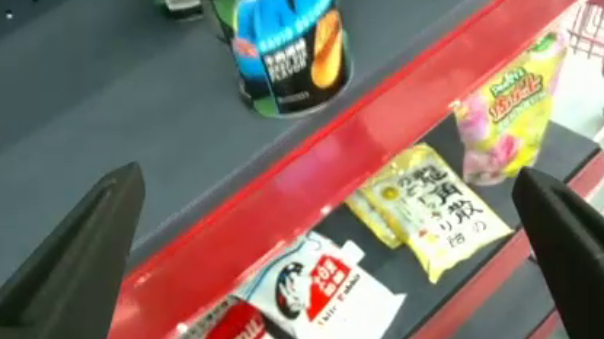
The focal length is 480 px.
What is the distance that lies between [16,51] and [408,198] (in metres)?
0.495

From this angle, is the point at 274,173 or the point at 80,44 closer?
the point at 274,173

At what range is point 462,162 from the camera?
0.714 meters

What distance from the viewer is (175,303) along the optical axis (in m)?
0.217

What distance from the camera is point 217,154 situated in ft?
0.804

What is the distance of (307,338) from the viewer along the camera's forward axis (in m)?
0.574

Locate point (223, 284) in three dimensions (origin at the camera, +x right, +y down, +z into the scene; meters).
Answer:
(-0.038, 0.056, 0.227)

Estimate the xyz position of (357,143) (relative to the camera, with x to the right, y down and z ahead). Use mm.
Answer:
(29, -13, 253)

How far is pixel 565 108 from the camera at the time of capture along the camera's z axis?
132.3 centimetres

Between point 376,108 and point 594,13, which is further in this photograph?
point 594,13

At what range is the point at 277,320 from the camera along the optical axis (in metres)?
0.584

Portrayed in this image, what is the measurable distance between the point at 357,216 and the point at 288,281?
155 mm

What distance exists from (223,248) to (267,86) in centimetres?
8.1

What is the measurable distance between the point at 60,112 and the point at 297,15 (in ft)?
0.599

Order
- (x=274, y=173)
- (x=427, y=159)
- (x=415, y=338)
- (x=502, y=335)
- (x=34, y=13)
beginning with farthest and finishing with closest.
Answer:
(x=502, y=335) → (x=427, y=159) → (x=415, y=338) → (x=34, y=13) → (x=274, y=173)

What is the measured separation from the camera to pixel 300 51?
0.225m

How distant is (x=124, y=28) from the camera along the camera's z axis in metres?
0.361

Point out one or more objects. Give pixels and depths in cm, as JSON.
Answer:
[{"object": "green can", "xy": [283, 6], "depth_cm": 20.9}]
